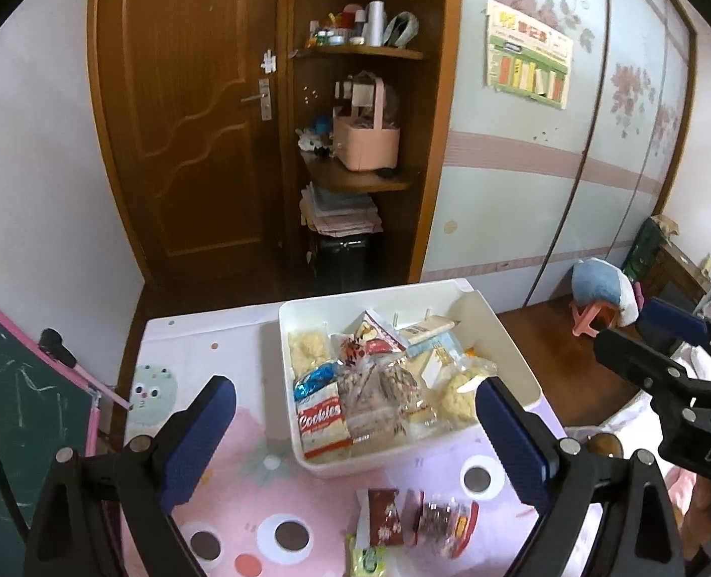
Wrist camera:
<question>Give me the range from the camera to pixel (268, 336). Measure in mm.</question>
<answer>About 502 mm</answer>
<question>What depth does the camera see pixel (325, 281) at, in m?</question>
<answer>About 1.347 m</answer>
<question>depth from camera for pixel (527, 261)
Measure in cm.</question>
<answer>About 128.4 cm</answer>
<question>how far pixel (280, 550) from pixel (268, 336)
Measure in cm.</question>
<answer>About 33.8 cm</answer>
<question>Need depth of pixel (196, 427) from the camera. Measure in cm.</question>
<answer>About 7.9 cm</answer>
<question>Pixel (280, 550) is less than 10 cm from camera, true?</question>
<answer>No</answer>
